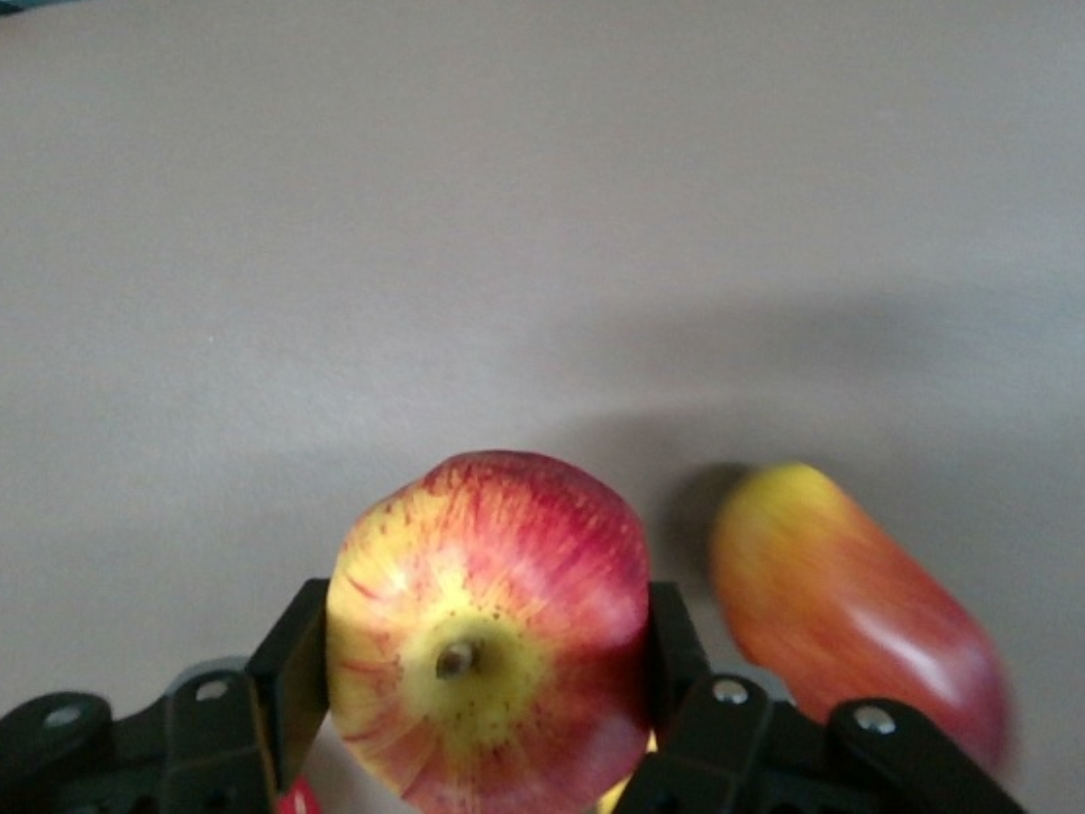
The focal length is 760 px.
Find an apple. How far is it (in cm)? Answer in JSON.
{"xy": [486, 605], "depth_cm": 13.3}
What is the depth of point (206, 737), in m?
0.099
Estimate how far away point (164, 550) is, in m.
0.300
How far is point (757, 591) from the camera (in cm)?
23.5
